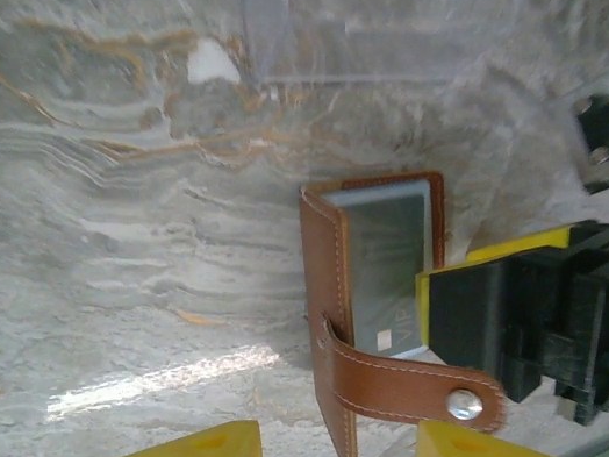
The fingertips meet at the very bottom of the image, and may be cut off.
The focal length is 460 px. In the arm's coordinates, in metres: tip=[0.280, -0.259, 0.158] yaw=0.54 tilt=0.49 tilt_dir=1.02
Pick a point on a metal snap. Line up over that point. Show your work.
Metal snap: at (463, 404)
Going straight down, the gripper lands at: (213, 289)
Offset right in the image ≈ 0.057 m
Offset up in the image ≈ -0.019 m
Image right, in the arm's axes = (cos(yaw), sin(yaw)) = (cos(0.54), sin(0.54)) = (0.858, 0.514)
Image up, in the arm's axes = (-sin(yaw), cos(yaw)) = (-0.514, 0.858)
Move = offset right × image right + offset up × image up = 0.057 × (0.858, 0.514) + (-0.019) × (-0.514, 0.858) = (0.059, 0.013) m
Target = tip + move = (0.280, -0.259) + (0.059, 0.013) = (0.339, -0.246) m
Length of the move = √(0.059² + 0.013²) = 0.060 m
Lined up already (within 0.02 m)? 0.060 ≥ 0.02, so no
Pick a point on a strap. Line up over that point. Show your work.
Strap: at (402, 391)
Going straight down, the gripper lands at: (213, 289)
Offset right in the image ≈ 0.046 m
Offset up in the image ≈ -0.021 m
Image right, in the arm's axes = (cos(yaw), sin(yaw)) = (cos(0.54), sin(0.54)) = (0.858, 0.514)
Image up, in the arm's axes = (-sin(yaw), cos(yaw)) = (-0.514, 0.858)
Move = offset right × image right + offset up × image up = 0.046 × (0.858, 0.514) + (-0.021) × (-0.514, 0.858) = (0.050, 0.006) m
Target = tip + move = (0.280, -0.259) + (0.050, 0.006) = (0.330, -0.253) m
Length of the move = √(0.050² + 0.006²) = 0.050 m
Lined up already (within 0.02 m)? 0.050 ≥ 0.02, so no
